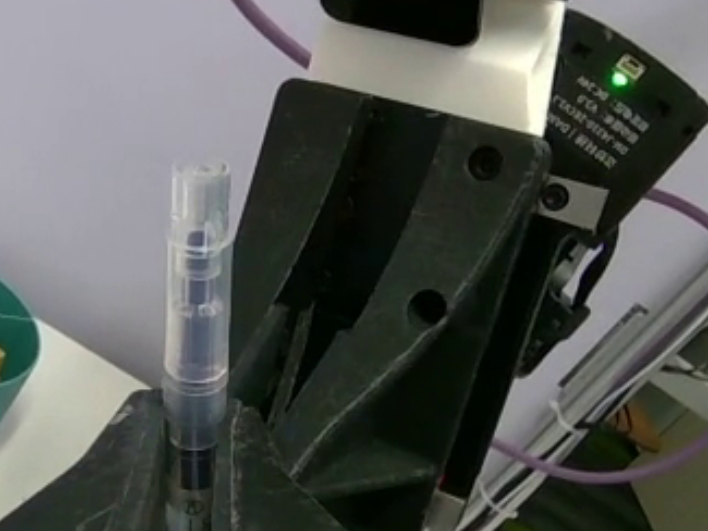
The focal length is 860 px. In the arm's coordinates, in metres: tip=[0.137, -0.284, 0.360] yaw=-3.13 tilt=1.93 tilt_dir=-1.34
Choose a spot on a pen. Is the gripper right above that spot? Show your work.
Pen: at (201, 251)
Where the gripper would land: below the image
Error right in the image ≈ -0.018 m
Error up in the image ≈ -0.019 m (as if seen from straight overhead; perspective puts the point's pixel above the landing spot)
Image right, in the arm's axes = (cos(yaw), sin(yaw)) = (cos(-3.13), sin(-3.13)) = (-1.000, -0.012)
Image up, in the arm's axes = (-sin(yaw), cos(yaw)) = (0.012, -1.000)
Move = error right * image right + error up * image up = -0.018 * (-1.000, -0.012) + (-0.019) * (0.012, -1.000) = (0.018, 0.019) m
New position = tip + move = (0.137, -0.284) + (0.018, 0.019) = (0.155, -0.265) m
Distance to move = sqrt(0.018^2 + 0.019^2) = 0.026 m
Lined up (within 0.02 m)? 0.026 >= 0.02, so no
